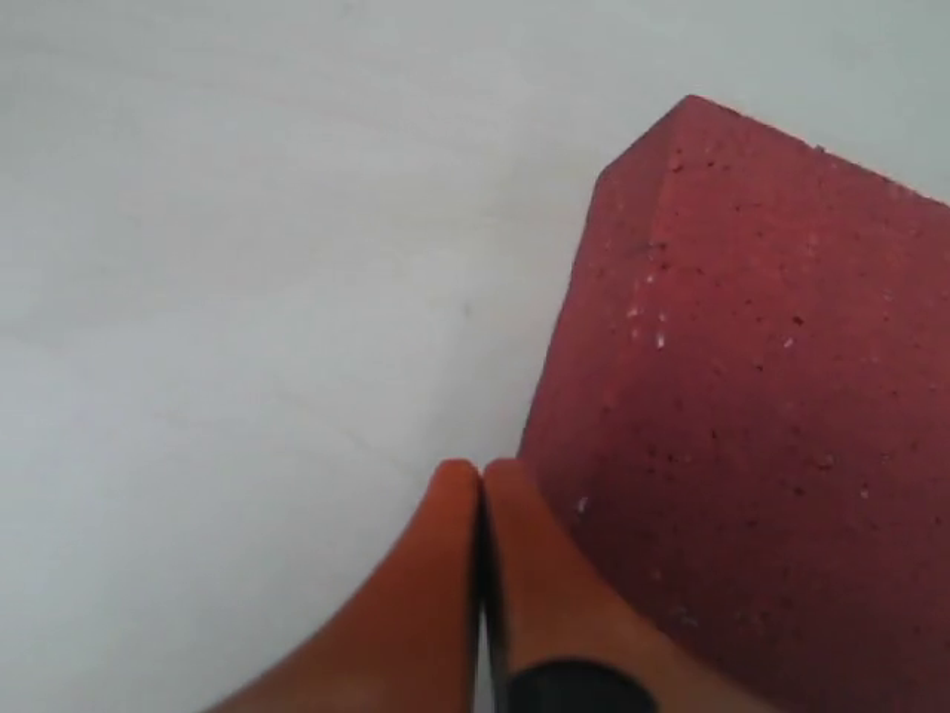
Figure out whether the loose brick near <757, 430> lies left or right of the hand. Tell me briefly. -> Easy: right.
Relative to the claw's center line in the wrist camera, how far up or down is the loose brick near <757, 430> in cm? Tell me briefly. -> The loose brick near <757, 430> is 0.6 centimeters up.
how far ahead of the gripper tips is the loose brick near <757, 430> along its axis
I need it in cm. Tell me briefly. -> Roughly 1.9 centimeters.
